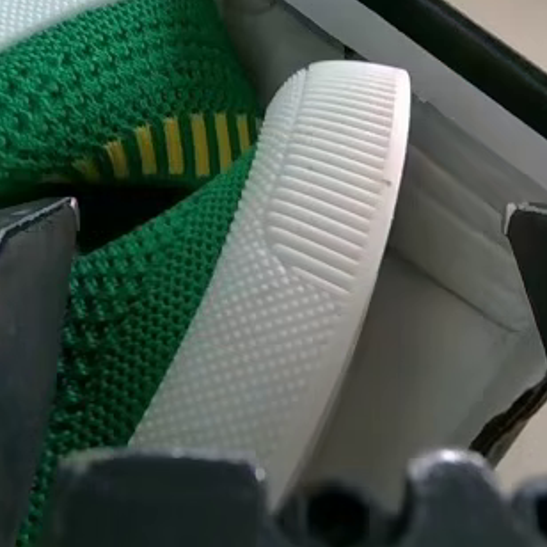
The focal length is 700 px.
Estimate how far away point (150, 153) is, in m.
0.12
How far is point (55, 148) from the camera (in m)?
0.11
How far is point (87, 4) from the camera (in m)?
0.12
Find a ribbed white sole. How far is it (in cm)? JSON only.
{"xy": [249, 388], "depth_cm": 9.0}
